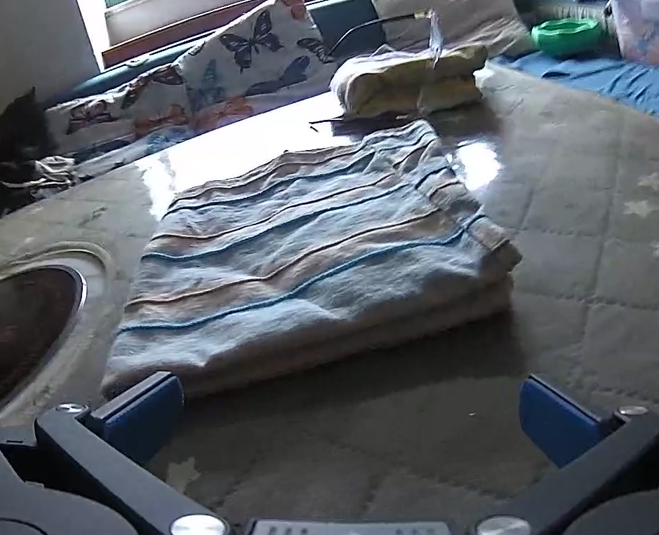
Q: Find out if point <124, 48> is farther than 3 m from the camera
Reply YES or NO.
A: NO
